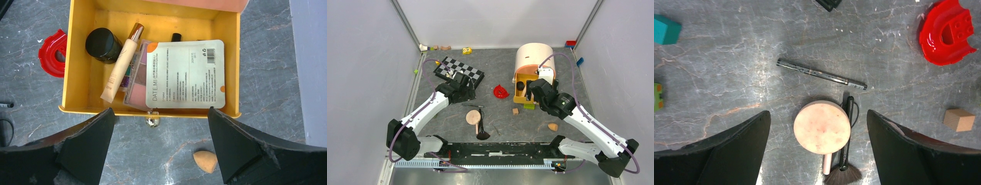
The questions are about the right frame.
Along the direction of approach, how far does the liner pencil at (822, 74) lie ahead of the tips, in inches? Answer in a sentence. Only counting the approach direction, the liner pencil at (822, 74) is forward of the fingertip plane by 3.7 in.
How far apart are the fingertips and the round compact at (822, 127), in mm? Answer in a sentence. The round compact at (822, 127) lies roughly 114 mm from the fingertips.
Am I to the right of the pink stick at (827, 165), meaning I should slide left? Nope.
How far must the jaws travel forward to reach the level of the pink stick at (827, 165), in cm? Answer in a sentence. For the fingertips to be even with the pink stick at (827, 165), the arm must advance 0.8 cm.
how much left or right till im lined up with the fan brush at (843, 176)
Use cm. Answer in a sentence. The sideways correction needed to align the end effector with the fan brush at (843, 176) is 4.6 cm to the right.
